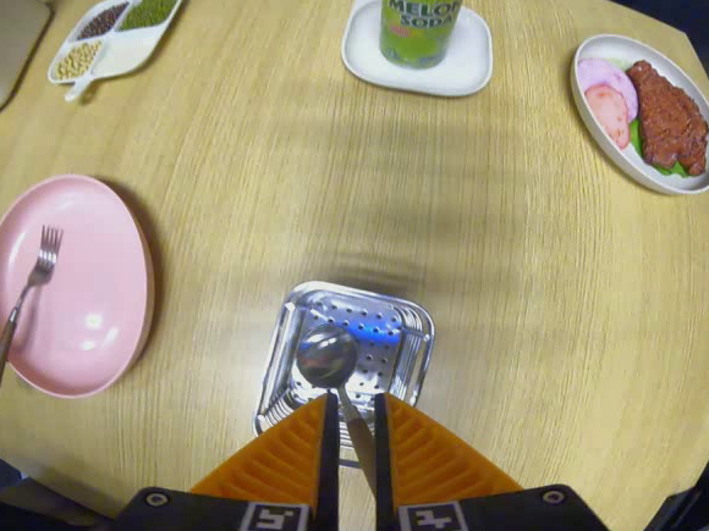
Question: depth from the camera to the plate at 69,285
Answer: 29 cm

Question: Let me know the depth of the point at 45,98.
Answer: 32 cm

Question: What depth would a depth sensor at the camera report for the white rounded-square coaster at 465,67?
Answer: 30 cm

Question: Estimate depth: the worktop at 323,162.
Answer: 30 cm

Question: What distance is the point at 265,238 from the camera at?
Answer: 29 cm

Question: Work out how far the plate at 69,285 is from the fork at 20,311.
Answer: 8 cm

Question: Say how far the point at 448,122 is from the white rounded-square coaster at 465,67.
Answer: 7 cm

